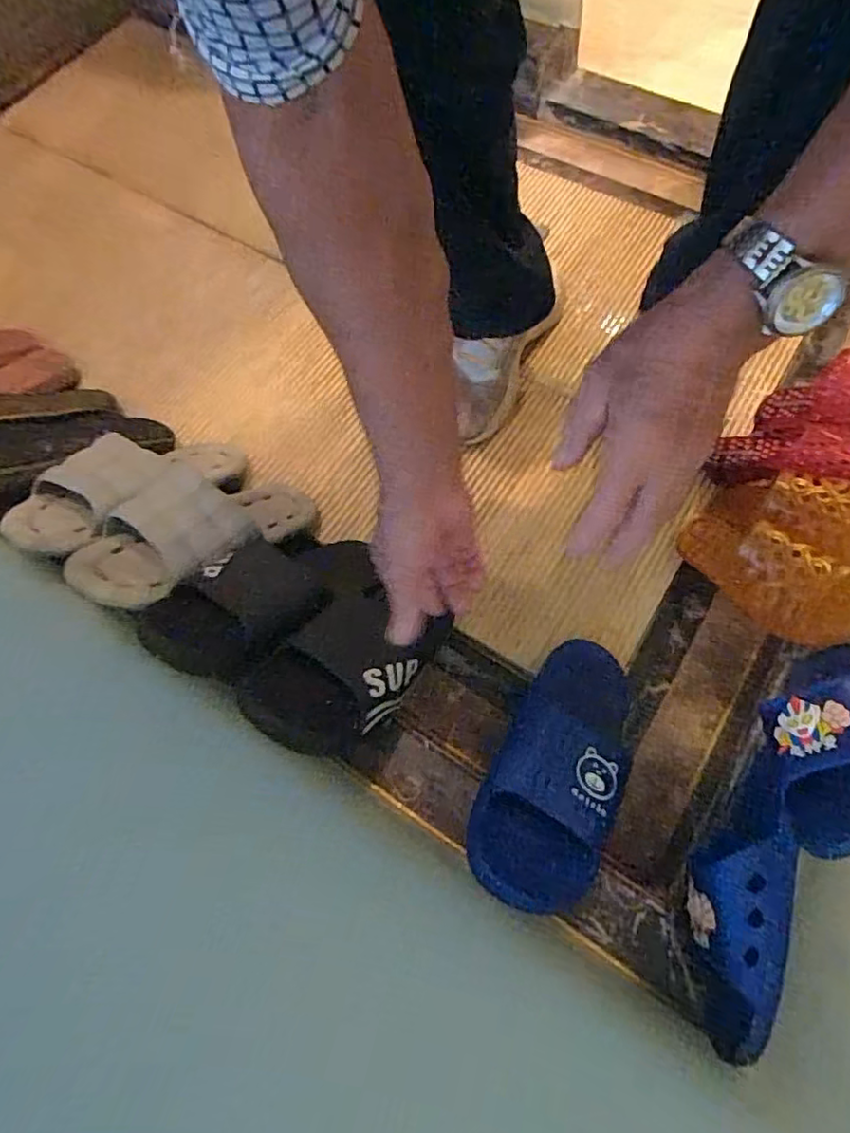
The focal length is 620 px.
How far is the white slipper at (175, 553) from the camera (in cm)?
63.1
